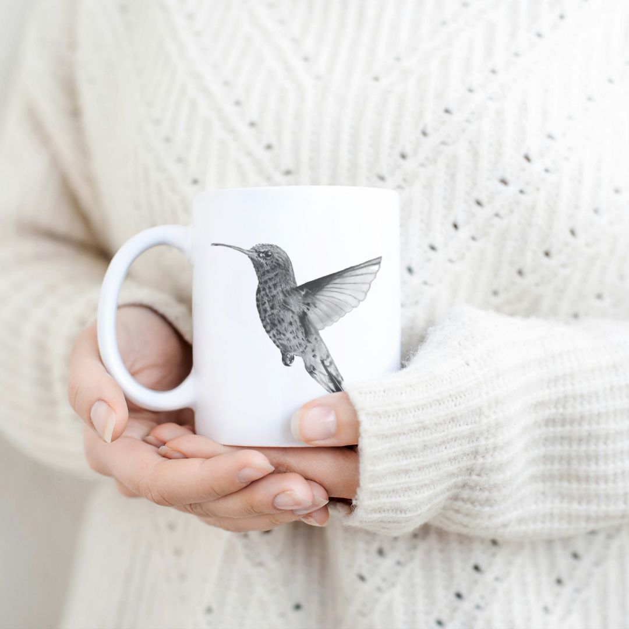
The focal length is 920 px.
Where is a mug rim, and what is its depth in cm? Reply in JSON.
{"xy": [292, 188], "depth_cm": 34.9}
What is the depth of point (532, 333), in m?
0.398
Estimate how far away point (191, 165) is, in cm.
46.9
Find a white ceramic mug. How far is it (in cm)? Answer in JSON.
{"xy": [274, 304], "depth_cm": 35.5}
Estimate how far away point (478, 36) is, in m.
0.451
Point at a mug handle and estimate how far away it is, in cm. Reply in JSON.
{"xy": [110, 311], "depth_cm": 37.8}
